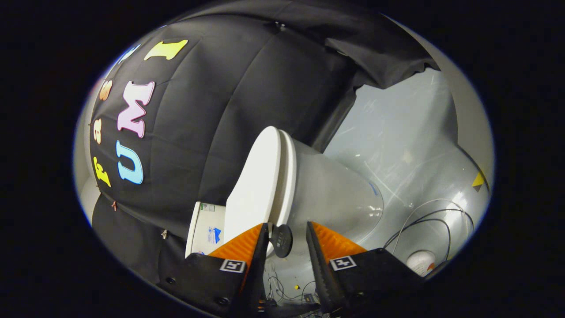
Work out which of pixel (163,170) and the floor at (406,137) is closer to the camera.
=> floor at (406,137)
Which of pixel (397,189) and the cloth wall at (229,97) is at the front, depth-wise?
=> pixel (397,189)
distance from camera to pixel (375,241), in cm? Digits only.
=> 34.6
I want to know how far pixel (367,100) is from the camera. (Unit: cm) Digits only.
=> 58.6
Give me the range from the camera to pixel (184,217). (Unit: cm) Digits only.
=> 82.8
Need depth of pixel (187,186) from the camera. (Unit: cm) Digits only.
=> 72.1
Checking: how far is the cloth wall at (229,97) from the floor at (406,137), in cm? Digits only.
=> 75.7
